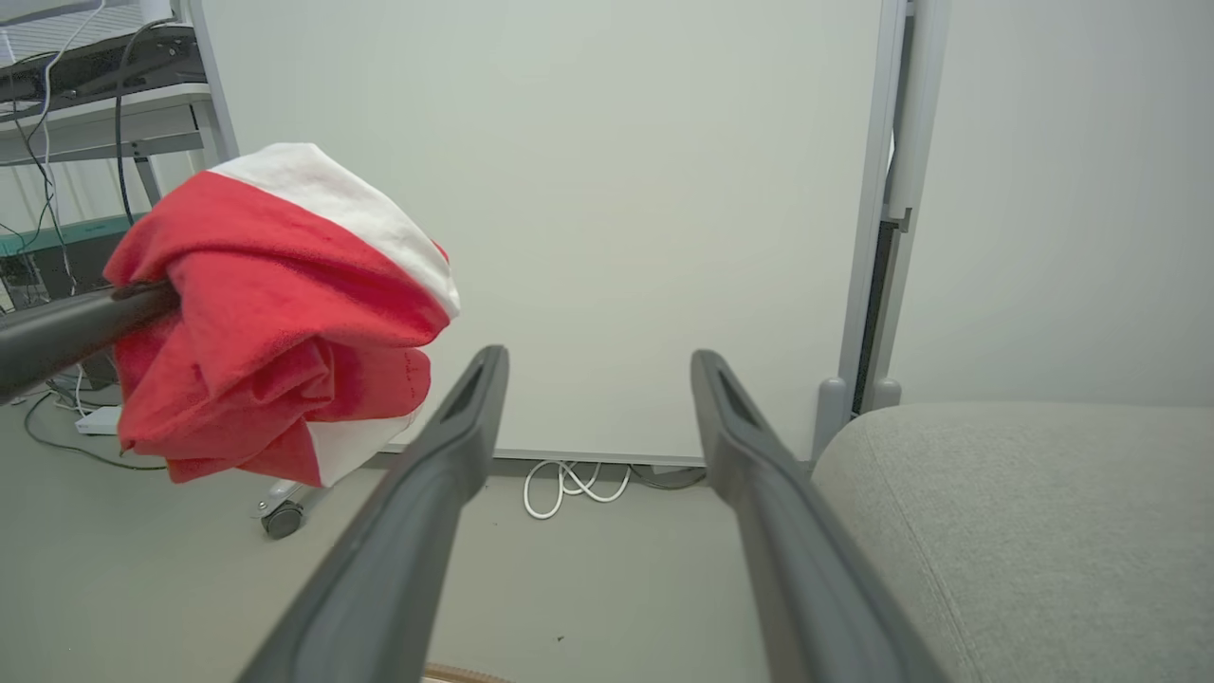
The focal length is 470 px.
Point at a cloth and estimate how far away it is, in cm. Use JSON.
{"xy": [276, 378], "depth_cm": 14.9}
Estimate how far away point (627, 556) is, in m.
0.744
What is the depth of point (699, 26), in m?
0.579
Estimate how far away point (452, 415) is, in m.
0.088
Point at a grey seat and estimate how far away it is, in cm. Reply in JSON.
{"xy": [1026, 508], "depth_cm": 30.3}
